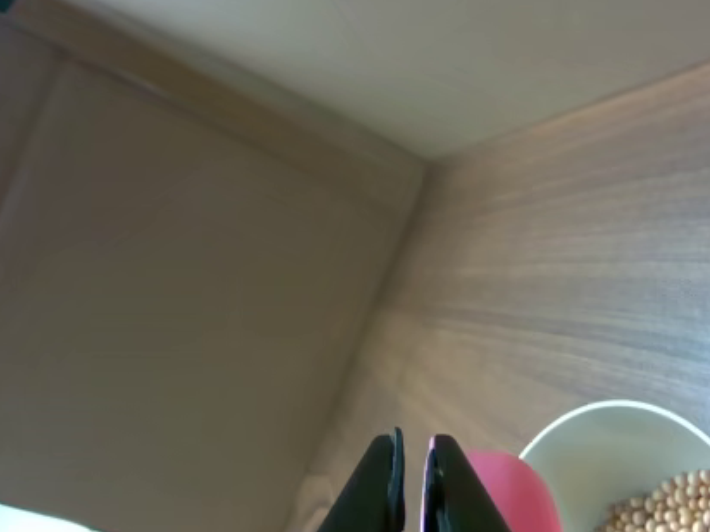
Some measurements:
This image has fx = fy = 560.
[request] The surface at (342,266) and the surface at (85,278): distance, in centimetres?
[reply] Close to 40.4 cm.
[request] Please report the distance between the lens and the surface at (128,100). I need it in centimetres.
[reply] Close to 92.2 cm.
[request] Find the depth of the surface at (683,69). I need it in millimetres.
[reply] Close to 424 mm.
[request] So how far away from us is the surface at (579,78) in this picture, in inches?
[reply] That's 19.9 in.
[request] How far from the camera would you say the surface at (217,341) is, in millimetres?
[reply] The surface at (217,341) sits about 954 mm away.
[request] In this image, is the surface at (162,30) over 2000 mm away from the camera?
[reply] Nope.
